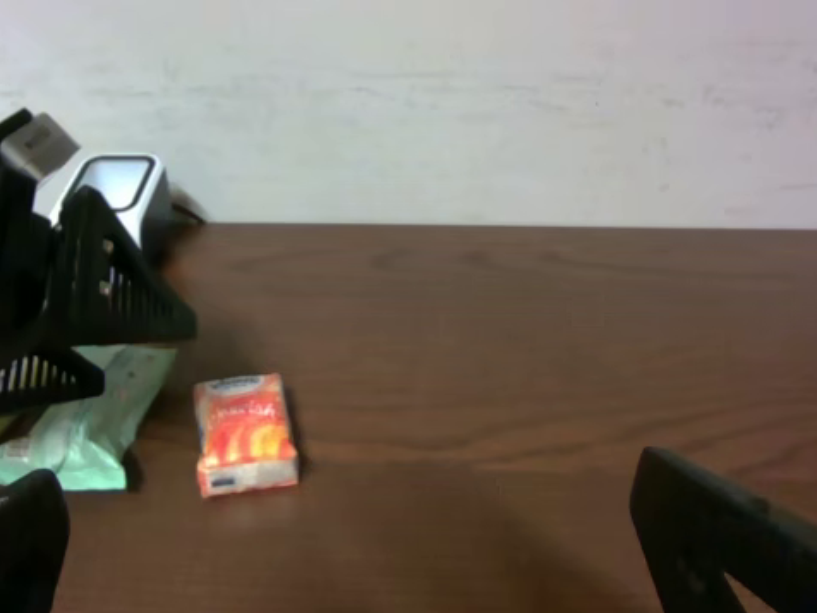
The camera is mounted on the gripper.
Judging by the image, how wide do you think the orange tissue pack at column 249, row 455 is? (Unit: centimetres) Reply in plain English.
4.8 centimetres
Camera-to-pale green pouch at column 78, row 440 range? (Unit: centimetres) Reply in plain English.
The depth is 29.1 centimetres.
